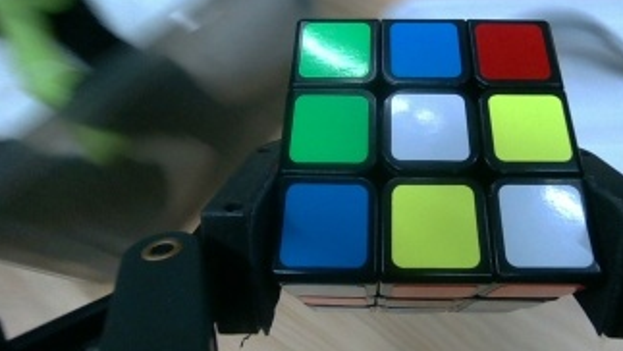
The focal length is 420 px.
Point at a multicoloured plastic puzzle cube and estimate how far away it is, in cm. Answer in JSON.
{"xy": [434, 222], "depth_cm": 7.5}
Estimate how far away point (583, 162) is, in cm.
8.4
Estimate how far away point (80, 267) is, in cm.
20.8
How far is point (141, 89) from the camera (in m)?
0.178
